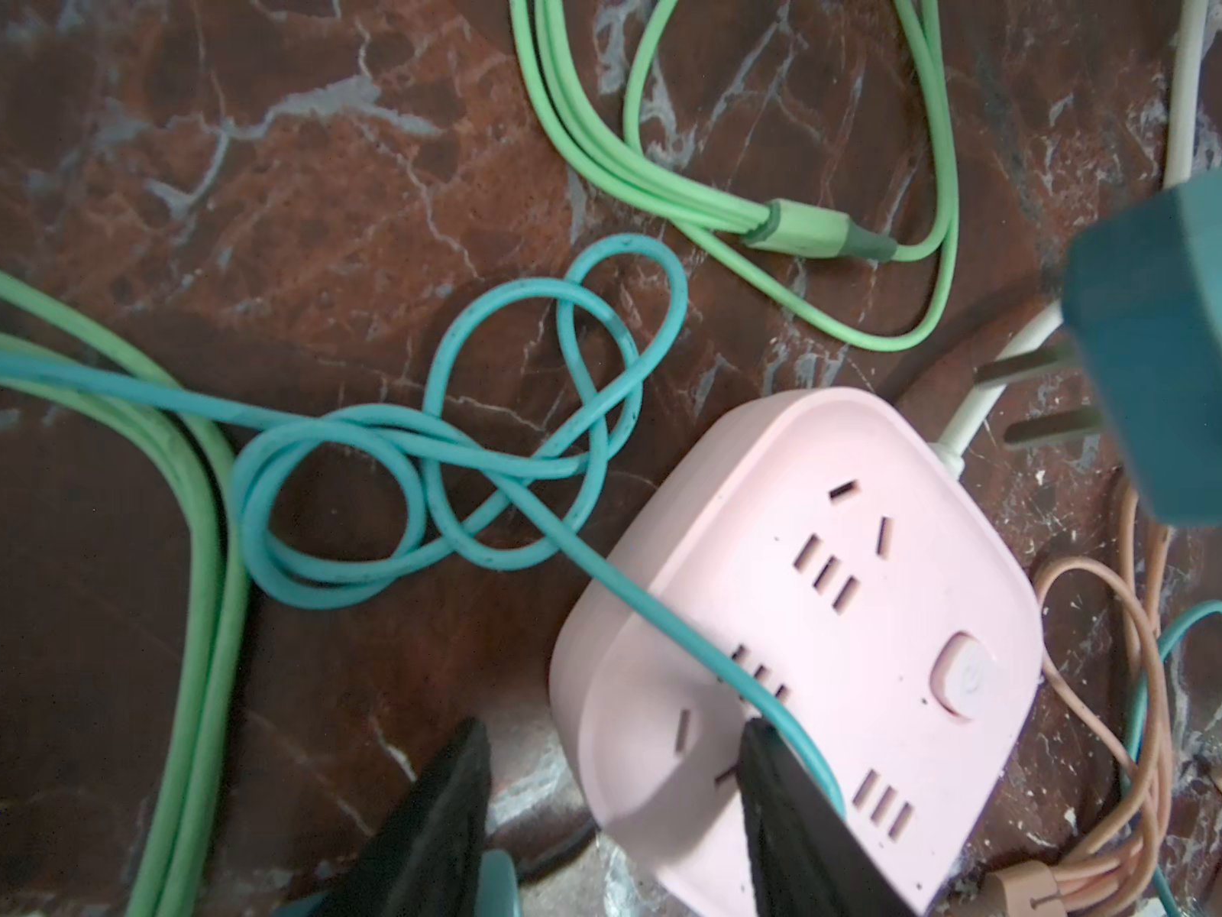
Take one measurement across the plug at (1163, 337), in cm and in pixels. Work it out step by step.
True size: about 4.3 cm
Opposite edges: (1163, 191), (1163, 523)
Apparent size = 523 - 191 = 332 px
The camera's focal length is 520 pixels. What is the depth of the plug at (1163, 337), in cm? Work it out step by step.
Depth = focal length * true size / apparent size = 520 * 4.3 / 332 = 6.7 cm
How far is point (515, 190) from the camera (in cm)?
11.2
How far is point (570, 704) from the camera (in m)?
0.094
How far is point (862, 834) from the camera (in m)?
0.106
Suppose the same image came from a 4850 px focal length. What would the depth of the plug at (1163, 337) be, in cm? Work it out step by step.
Depth = focal length * true size / apparent size = 4850 * 4.3 / 332 = 62.8 cm
